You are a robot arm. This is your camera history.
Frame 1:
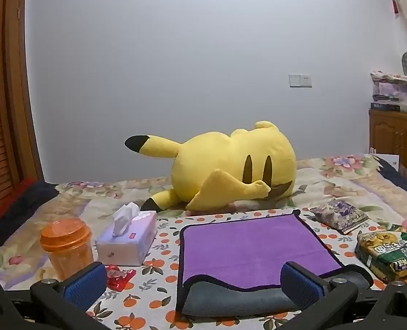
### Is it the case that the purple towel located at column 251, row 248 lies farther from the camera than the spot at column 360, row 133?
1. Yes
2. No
2.

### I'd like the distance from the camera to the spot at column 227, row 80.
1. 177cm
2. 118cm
1.

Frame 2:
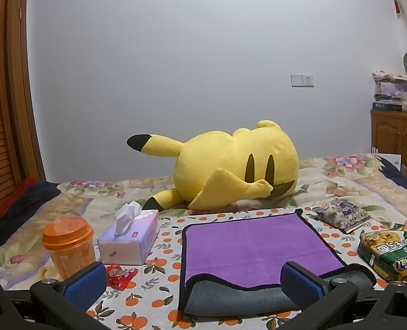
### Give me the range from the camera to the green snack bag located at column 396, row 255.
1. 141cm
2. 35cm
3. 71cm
2.

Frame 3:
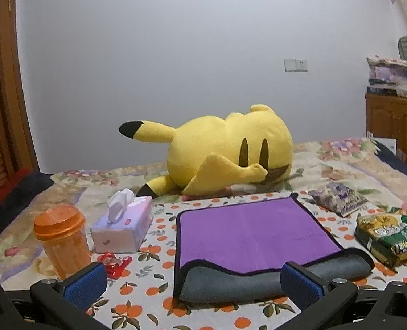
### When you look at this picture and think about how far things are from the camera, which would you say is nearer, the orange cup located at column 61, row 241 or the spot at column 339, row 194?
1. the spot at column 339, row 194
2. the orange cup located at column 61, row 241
2.

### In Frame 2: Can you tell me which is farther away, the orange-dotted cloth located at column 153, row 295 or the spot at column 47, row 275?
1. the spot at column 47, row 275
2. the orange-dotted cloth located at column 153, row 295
1.

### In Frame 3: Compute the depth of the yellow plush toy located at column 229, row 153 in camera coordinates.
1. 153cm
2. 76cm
2.

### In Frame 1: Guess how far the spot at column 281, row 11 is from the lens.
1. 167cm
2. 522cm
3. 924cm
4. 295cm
1.

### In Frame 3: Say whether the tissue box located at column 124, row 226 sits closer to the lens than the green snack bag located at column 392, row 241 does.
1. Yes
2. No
2.

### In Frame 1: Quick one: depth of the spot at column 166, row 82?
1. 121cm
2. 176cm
2.

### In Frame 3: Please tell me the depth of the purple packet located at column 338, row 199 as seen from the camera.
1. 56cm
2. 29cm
1.

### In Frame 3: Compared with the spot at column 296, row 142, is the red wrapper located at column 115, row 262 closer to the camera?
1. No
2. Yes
2.

